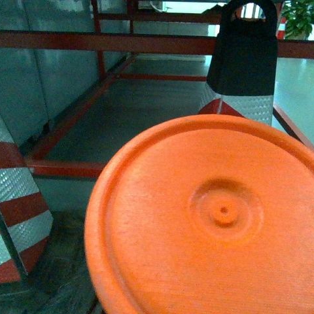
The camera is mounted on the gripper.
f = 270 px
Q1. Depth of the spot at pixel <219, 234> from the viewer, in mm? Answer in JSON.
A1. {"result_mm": 113}

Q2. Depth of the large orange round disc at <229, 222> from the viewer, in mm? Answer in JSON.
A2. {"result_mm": 115}

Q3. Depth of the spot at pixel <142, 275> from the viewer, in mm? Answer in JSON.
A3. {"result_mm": 105}

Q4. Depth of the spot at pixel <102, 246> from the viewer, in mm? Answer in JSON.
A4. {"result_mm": 111}

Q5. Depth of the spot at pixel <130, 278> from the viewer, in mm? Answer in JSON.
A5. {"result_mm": 103}

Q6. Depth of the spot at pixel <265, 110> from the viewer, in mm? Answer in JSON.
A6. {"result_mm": 459}

